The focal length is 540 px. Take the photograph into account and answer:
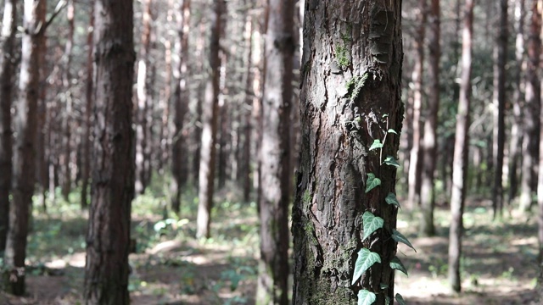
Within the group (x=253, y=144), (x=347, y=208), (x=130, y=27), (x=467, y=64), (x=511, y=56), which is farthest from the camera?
(x=253, y=144)

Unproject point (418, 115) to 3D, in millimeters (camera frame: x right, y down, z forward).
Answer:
(5192, -1302, 19109)

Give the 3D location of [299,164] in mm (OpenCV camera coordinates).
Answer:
(130, 58, 2551)

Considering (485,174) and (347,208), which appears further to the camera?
(485,174)

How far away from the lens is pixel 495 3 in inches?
1217

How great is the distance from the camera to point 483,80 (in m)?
26.4

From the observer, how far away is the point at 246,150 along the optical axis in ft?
82.5

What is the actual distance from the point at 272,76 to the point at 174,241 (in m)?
7.89

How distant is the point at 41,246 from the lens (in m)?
13.1

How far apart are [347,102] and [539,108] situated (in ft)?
61.6

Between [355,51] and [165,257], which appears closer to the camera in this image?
[355,51]

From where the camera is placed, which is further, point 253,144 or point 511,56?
point 253,144

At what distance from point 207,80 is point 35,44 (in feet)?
21.6

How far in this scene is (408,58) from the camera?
36.4 metres

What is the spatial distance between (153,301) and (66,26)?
61.2 ft

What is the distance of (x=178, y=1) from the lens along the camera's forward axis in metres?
19.6

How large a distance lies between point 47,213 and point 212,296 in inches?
480

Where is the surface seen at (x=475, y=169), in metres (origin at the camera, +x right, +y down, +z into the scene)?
(13.17, 1.12, 34.97)

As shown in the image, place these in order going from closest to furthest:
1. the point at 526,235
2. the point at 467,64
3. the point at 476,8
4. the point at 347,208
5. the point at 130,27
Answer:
the point at 347,208 < the point at 130,27 < the point at 467,64 < the point at 526,235 < the point at 476,8

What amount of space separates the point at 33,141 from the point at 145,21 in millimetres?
13209

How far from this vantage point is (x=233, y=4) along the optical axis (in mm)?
27469

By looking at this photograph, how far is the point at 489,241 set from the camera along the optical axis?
14406mm

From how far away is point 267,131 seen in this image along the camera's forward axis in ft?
23.5
